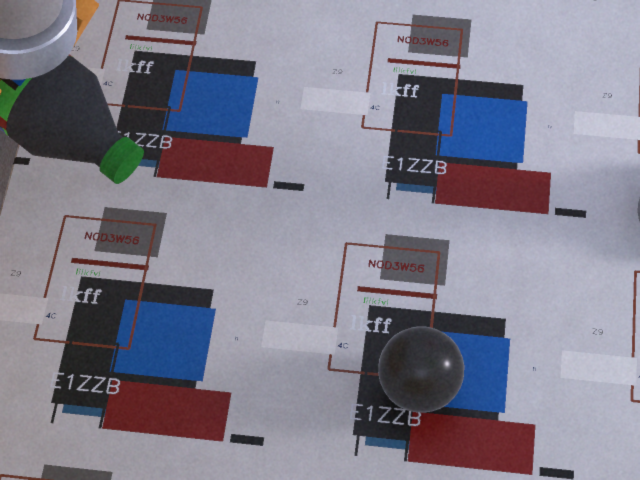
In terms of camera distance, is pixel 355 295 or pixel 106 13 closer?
pixel 355 295

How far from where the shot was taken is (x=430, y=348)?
1.24 metres

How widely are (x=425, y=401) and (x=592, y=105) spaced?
1.152 ft

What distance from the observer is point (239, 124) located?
143.9 centimetres

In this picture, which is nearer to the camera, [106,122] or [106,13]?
[106,122]

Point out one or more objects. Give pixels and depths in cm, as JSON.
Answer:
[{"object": "bottle", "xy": [67, 120], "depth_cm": 108.7}]

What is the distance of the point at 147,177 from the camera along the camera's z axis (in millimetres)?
1410

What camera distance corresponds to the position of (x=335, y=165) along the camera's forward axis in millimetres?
1413

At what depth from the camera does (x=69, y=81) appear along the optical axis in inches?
42.87

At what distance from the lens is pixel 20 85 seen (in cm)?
108.7

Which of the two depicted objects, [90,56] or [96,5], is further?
[90,56]

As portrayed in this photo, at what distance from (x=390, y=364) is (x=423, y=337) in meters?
0.03

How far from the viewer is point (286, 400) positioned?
129.3 centimetres

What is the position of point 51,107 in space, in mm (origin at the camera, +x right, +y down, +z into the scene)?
(-178, -88, 1083)

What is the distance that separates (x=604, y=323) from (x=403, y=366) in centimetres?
19.0

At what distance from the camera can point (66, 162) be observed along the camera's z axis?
55.91 inches

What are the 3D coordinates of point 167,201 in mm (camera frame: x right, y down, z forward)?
(-130, -33, 1396)

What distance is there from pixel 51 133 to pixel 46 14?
0.330ft
